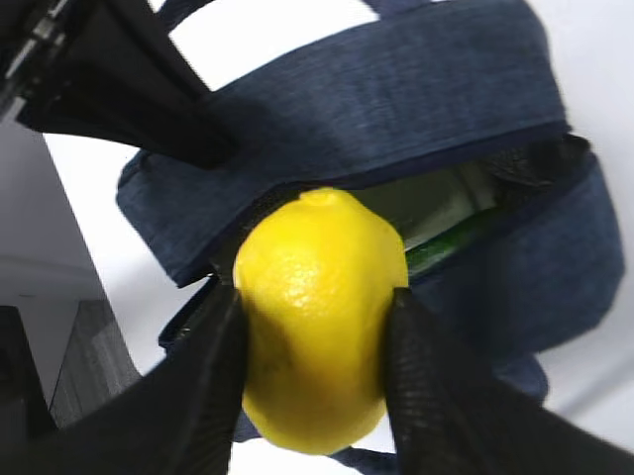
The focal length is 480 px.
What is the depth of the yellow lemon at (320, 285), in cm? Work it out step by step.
Actual size ≈ 6.4 cm
Opposite edges: (320, 188), (320, 454)
Size in pixels = 454 − 188 = 266 px
Distance = focal length × actual size ÷ size in pixels = 480 × 6.4 ÷ 266 = 11.5 cm
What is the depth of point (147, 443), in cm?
6.1
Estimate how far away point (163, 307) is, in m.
0.472
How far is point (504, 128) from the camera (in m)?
0.150
